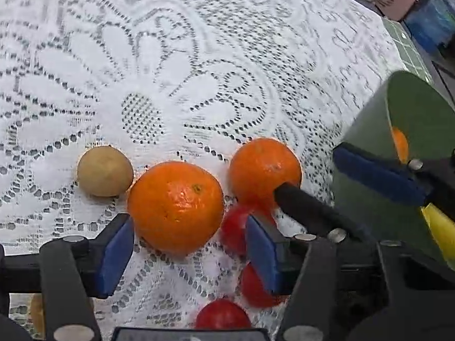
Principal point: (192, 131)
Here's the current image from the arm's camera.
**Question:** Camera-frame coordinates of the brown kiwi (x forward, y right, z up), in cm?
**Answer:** (17.9, -4.0, -2.0)

